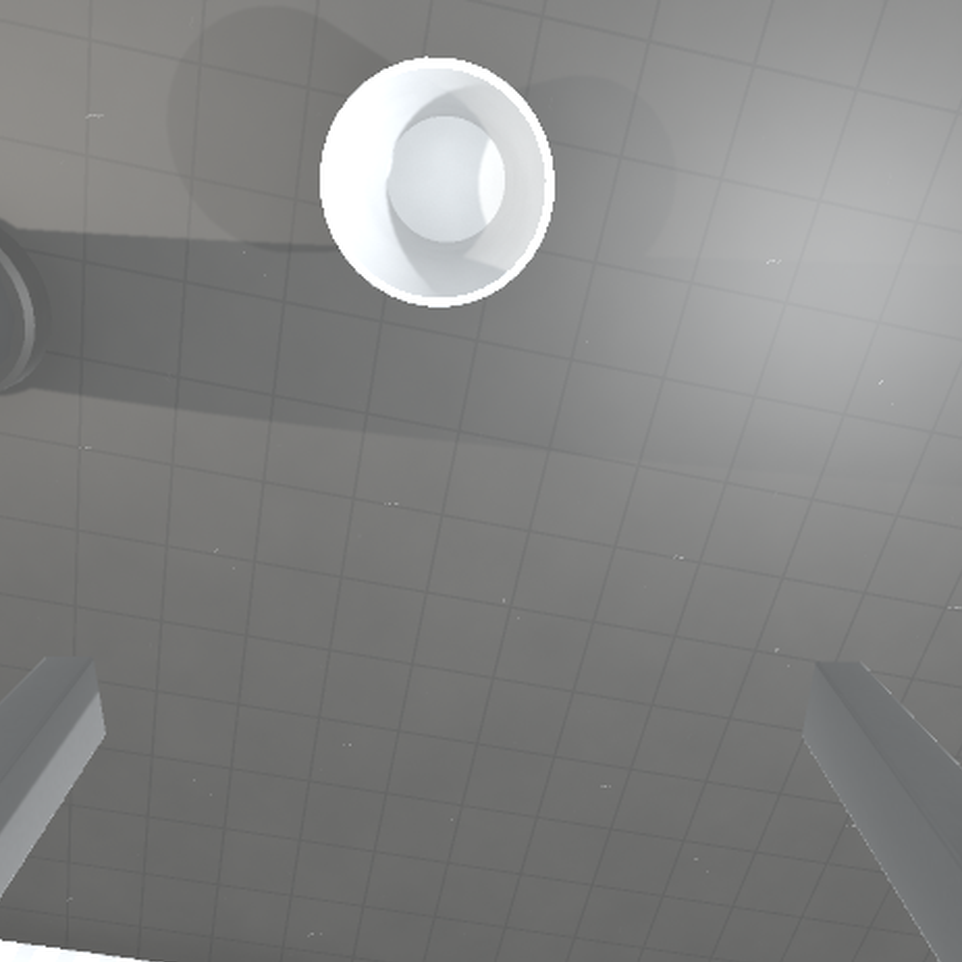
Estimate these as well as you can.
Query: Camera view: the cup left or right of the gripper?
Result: Easy: left.
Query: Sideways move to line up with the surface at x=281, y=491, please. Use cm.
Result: About 9.6 cm left.
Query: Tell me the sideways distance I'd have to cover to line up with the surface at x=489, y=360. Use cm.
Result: 1.3 cm right, approximately.
